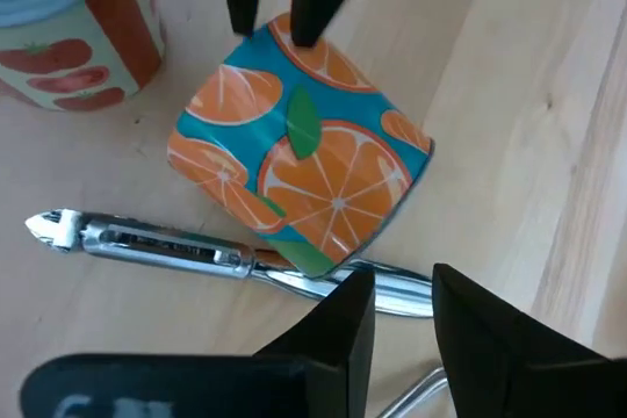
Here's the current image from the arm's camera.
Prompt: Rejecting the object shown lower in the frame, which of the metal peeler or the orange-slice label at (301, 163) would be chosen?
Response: the orange-slice label

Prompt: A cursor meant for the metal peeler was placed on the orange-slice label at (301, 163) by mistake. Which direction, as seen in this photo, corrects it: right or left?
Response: left

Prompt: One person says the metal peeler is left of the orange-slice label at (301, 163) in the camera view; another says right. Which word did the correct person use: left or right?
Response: left

